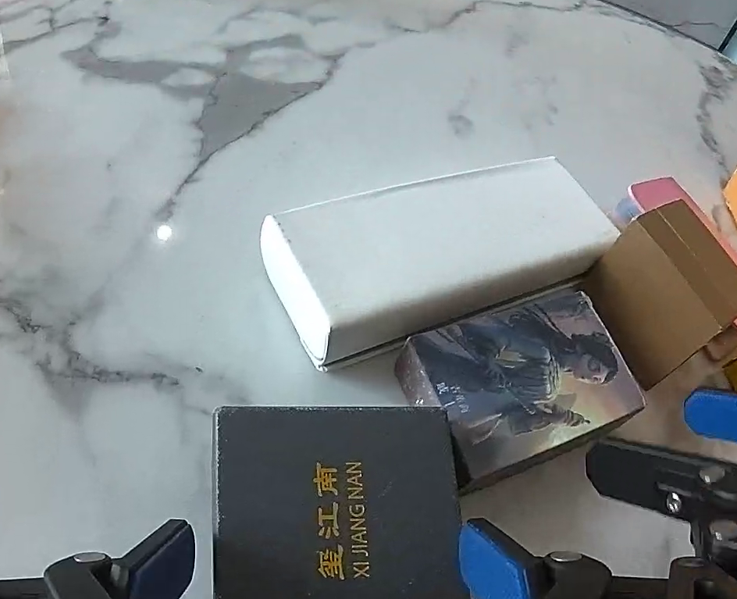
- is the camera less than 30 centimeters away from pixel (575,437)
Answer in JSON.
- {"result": true}
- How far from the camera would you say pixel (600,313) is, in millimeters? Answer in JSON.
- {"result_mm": 253}
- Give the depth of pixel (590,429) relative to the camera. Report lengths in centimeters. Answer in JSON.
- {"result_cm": 19.9}
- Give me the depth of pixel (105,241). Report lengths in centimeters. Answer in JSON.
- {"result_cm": 23.2}
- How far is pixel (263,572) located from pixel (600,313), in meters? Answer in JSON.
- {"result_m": 0.189}
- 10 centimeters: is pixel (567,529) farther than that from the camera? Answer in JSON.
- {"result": true}
